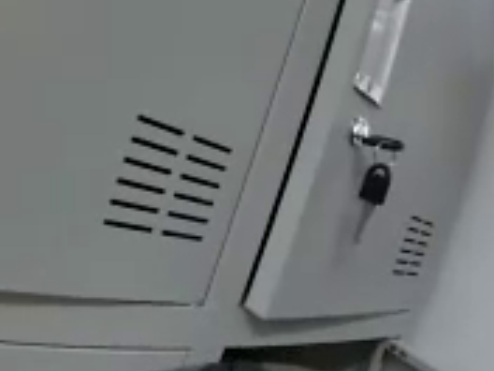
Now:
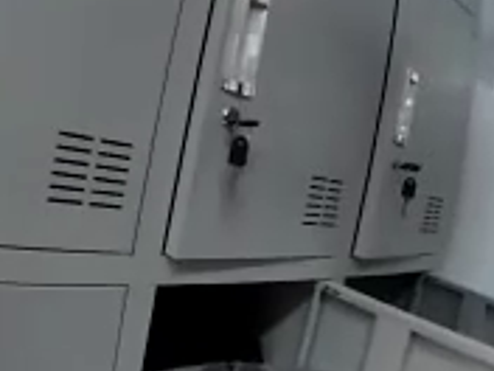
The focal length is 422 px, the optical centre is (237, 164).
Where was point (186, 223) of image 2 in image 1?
[285, 270]
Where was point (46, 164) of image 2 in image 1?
[112, 165]
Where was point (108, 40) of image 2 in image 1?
out of view
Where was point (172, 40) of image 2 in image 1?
[302, 12]
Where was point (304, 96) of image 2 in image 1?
[421, 117]
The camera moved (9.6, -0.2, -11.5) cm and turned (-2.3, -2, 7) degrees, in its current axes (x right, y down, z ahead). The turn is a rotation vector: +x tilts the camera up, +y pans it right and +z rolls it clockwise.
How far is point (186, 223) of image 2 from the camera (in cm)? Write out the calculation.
Match in image 1: (285, 270)
Lens distortion: small
Without the rotation = (285, 270) rotated by (2.3, 2, -7) degrees = (311, 245)
Parallax in x = 311 - 186 = 125 px
Pixels from centre = 311 - 237 = 74 px
Depth = (focal length × move right - pixels from centre × move ahead) / parallax = (422 × 9.6 - 74 × (-11.5)) / 125 = (4051.2 - (-851)) / 125 = 4902.2 / 125 = 39.2 cm
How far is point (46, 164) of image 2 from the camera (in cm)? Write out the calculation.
Match in image 1: (112, 165)
Lens distortion: too large to triangulate
Estimated depth ≈ 32.1 cm
